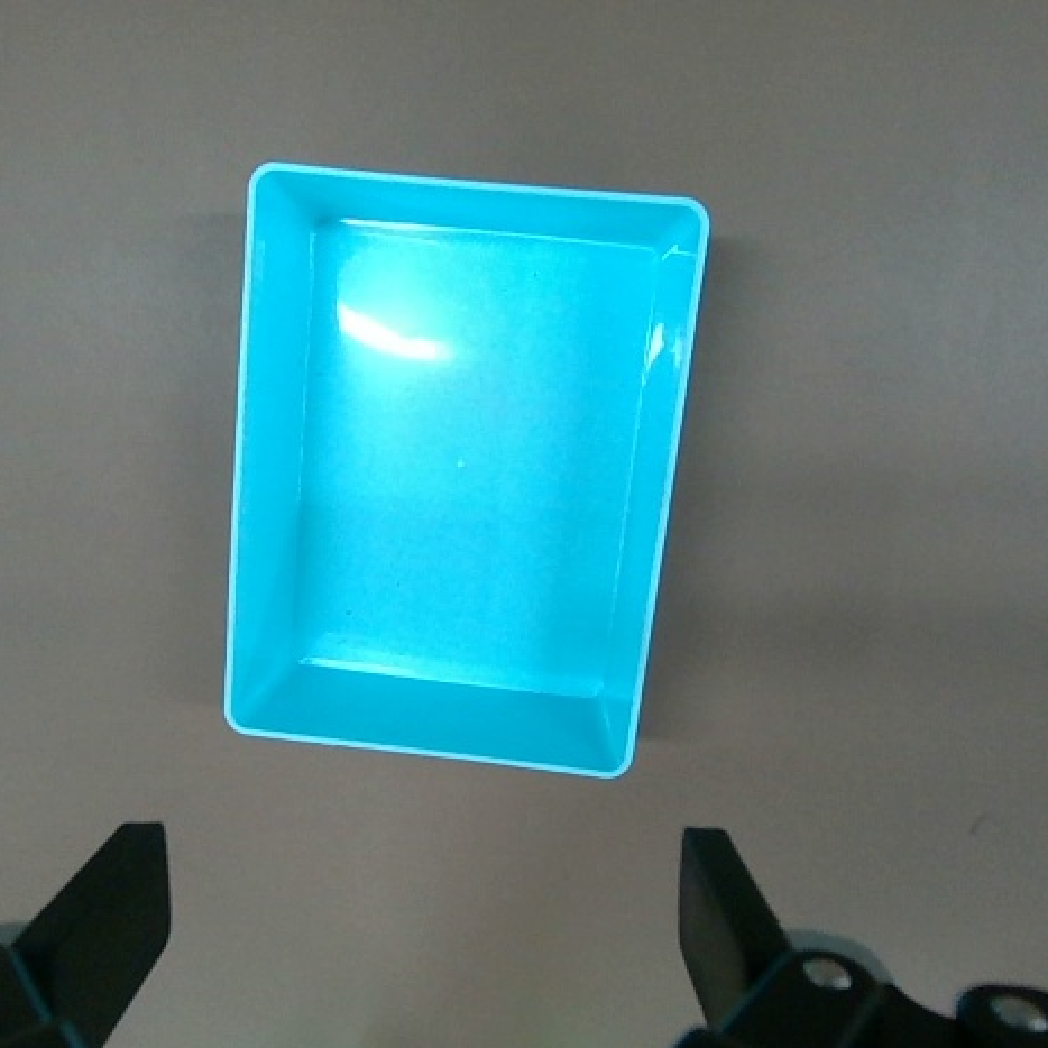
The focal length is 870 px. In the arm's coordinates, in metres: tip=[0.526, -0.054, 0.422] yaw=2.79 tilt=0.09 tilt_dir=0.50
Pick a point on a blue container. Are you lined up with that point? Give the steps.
Blue container: at (467, 348)
Where the gripper would land: (502, 540)
Error right in the image ≈ -0.021 m
Error up in the image ≈ 0.126 m
Image right, in the arm's axes = (cos(yaw), sin(yaw)) = (cos(2.79), sin(2.79)) = (-0.939, 0.344)
Image up, in the arm's axes = (-sin(yaw), cos(yaw)) = (-0.344, -0.939)
Move = error right * image right + error up * image up = -0.021 * (-0.939, 0.344) + 0.126 * (-0.344, -0.939) = (-0.024, -0.126) m
New position = tip + move = (0.526, -0.054) + (-0.024, -0.126) = (0.502, -0.180) m
Length of the move = sqrt((-0.024)^2 + (-0.126)^2) = 0.128 m
Lined up (within 0.02 m)? 0.128 >= 0.02, so no
